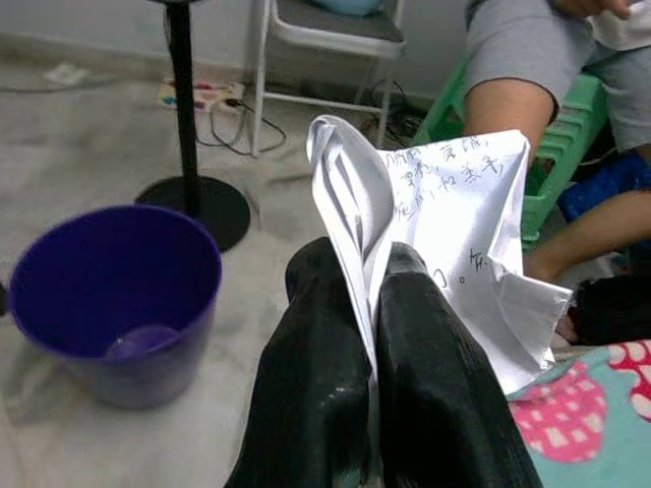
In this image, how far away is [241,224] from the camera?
1061mm

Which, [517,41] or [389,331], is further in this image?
[517,41]

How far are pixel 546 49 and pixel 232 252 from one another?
0.756 meters

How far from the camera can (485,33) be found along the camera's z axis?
28.30 inches

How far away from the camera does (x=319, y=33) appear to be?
3.404 ft

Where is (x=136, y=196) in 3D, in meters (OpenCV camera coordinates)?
(-0.484, -0.108, 1.072)

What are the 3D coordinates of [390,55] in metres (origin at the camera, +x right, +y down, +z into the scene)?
(0.171, -0.483, 1.097)

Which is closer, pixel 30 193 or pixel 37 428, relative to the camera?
pixel 37 428

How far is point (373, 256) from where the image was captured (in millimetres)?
71

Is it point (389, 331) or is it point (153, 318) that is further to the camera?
point (153, 318)

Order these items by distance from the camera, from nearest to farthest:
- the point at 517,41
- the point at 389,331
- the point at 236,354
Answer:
the point at 389,331 < the point at 517,41 < the point at 236,354

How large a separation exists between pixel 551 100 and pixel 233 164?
853 mm

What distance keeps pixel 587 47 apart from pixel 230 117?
1021 mm

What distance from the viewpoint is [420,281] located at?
0.223 feet

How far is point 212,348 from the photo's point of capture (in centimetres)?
85.7

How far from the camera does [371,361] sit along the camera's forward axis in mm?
60

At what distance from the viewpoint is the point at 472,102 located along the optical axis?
69.6cm

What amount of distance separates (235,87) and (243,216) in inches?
25.61

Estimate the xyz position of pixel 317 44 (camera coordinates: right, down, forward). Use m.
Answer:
(-0.018, -0.492, 1.052)

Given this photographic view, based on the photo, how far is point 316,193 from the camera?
71 millimetres

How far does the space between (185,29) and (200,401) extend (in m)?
0.684

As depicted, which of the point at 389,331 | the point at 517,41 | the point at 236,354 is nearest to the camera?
the point at 389,331

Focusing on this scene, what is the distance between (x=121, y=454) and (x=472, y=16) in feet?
3.383
